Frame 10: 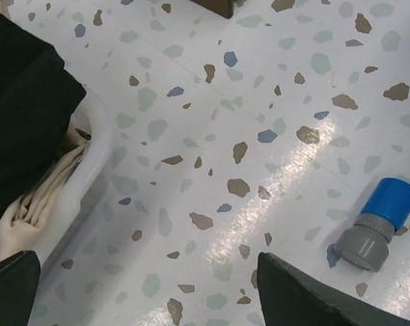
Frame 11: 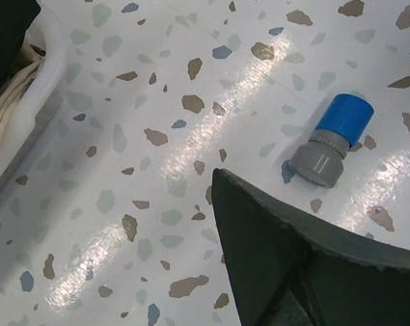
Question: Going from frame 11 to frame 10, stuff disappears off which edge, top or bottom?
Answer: bottom

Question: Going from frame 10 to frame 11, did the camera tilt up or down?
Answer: down

